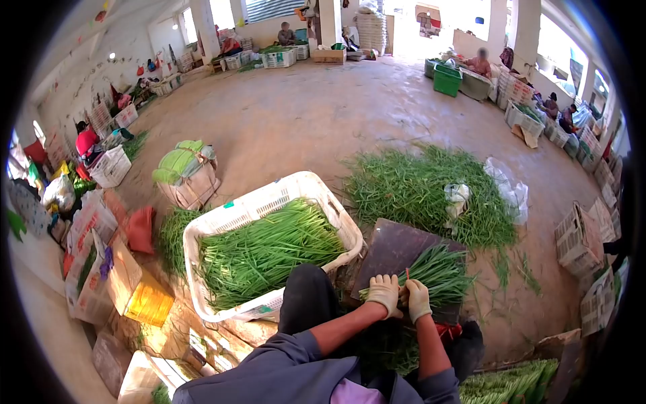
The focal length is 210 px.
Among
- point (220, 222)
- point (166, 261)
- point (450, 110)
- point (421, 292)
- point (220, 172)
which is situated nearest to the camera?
point (421, 292)

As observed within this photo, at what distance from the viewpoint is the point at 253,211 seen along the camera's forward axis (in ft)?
3.10

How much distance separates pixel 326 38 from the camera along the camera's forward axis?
3.15m

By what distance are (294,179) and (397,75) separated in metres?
3.02

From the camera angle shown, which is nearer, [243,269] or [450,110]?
[243,269]

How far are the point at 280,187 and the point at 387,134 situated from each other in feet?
3.98

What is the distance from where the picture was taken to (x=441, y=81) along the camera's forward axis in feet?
6.97

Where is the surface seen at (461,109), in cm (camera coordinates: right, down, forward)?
(192.0, -128.1, 212.9)

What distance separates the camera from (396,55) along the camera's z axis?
12.527 feet

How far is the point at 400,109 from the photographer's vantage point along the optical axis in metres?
1.99

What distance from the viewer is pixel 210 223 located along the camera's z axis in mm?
854

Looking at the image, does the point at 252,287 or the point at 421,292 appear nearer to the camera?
the point at 421,292

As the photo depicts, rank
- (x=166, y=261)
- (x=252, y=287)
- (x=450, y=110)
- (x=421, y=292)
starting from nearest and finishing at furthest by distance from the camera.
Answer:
1. (x=421, y=292)
2. (x=252, y=287)
3. (x=166, y=261)
4. (x=450, y=110)

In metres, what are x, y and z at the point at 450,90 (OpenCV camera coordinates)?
(1.885, -1.641, 2.230)

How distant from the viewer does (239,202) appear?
0.88m

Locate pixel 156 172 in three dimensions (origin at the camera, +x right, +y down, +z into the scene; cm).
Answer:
(-111.0, -20.8, 105.8)

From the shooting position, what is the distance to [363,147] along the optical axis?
1.58 meters

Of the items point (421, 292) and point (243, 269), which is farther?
point (243, 269)

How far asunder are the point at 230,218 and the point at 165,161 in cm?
71.5

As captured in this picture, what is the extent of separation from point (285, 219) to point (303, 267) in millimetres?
449

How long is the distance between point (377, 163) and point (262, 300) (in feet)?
3.84

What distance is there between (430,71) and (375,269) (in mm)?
3621

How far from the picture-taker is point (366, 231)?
1137 mm
